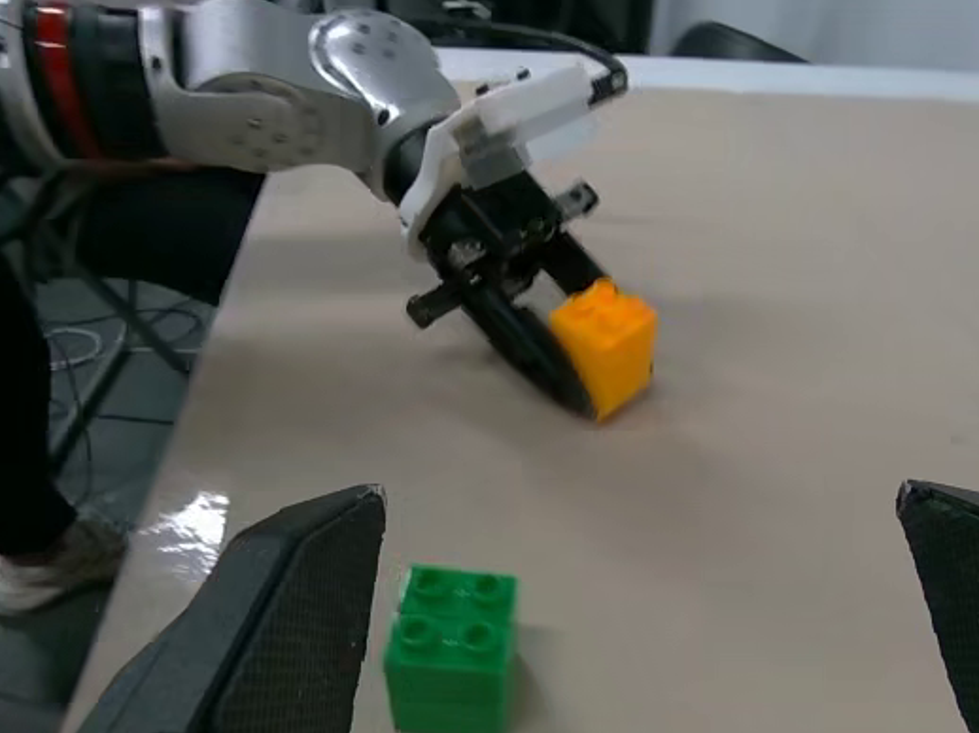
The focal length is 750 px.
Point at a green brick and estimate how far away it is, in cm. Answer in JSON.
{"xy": [450, 650], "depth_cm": 18.3}
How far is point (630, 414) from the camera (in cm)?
31.6
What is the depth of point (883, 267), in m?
0.441
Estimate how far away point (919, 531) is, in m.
0.097
